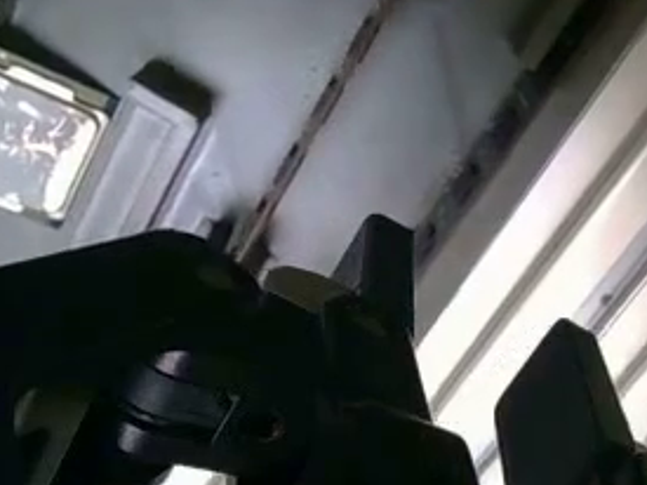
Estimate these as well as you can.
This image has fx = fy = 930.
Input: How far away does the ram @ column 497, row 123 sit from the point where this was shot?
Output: Approximately 216 millimeters.
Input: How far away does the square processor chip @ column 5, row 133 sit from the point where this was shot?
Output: Approximately 221 millimeters.
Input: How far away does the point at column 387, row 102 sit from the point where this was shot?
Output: Approximately 217 millimeters.
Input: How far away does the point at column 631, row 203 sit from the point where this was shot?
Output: Approximately 227 millimeters.
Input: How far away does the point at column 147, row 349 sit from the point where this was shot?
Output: Approximately 93 millimeters.
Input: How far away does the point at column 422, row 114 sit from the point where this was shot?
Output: Approximately 217 millimeters.
